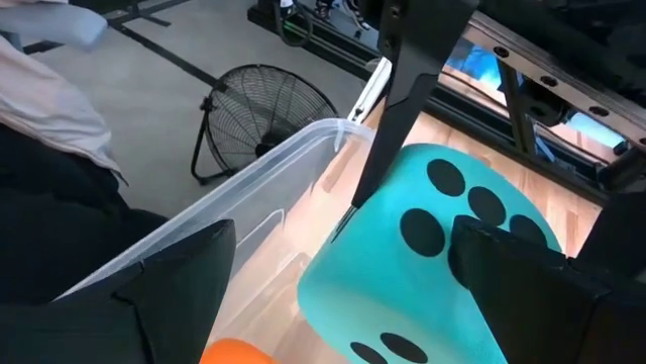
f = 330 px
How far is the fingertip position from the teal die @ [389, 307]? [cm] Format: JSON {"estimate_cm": 2.5}
